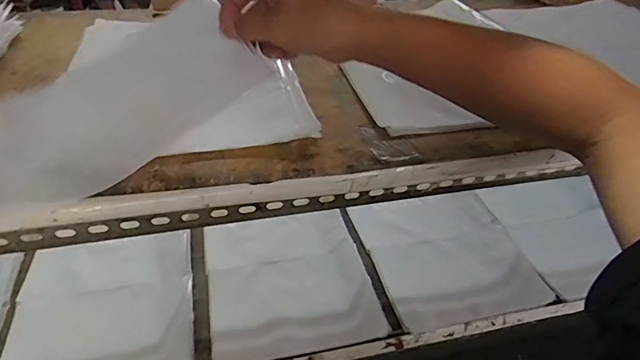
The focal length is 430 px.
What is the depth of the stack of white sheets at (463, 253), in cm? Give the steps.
Edge pixels: (348, 209), (554, 299)
Physical size ≈ 39.5 cm
Apparent size = √((554 − 348)² + (299 − 209)²) = 225 px
Distance = focal length × physical size / apparent size = 430 × 39.5 / 225 = 75.5 cm
